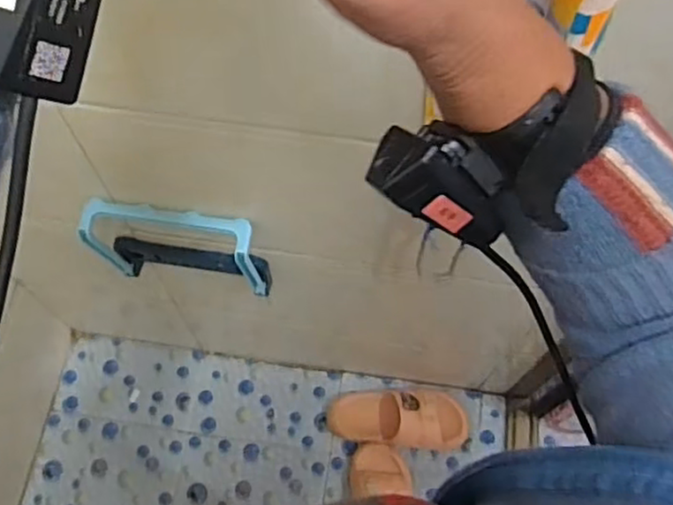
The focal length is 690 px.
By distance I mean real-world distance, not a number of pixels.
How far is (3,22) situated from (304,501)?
4.322ft

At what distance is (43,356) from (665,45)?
128.0 centimetres

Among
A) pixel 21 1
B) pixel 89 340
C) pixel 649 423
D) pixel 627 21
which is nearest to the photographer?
pixel 21 1

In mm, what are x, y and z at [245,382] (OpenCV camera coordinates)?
(-194, 279, 1471)

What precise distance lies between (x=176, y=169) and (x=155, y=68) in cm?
20.2

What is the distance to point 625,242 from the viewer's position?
0.298 m

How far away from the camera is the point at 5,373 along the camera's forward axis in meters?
1.303

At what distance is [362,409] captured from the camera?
1.405 meters

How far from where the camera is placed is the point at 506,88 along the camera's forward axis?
0.864ft

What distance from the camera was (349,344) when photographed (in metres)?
1.474

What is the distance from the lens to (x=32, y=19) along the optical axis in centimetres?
19.8

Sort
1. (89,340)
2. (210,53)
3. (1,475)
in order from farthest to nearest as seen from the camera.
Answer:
(89,340) > (1,475) > (210,53)

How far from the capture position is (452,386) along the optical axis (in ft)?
4.810

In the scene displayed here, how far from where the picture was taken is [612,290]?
31.8 centimetres

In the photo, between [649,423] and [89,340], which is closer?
[649,423]

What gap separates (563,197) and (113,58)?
0.451 m

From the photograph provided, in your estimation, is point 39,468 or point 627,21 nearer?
point 627,21

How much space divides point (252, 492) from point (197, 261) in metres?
0.610

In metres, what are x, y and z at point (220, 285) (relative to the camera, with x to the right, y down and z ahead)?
(-0.251, 0.072, 1.483)

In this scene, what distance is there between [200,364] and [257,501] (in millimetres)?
314

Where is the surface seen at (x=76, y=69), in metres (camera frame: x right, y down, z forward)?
(-0.082, -0.057, 0.215)

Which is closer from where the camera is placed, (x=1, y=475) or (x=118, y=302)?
(x=1, y=475)

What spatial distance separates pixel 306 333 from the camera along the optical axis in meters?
1.455
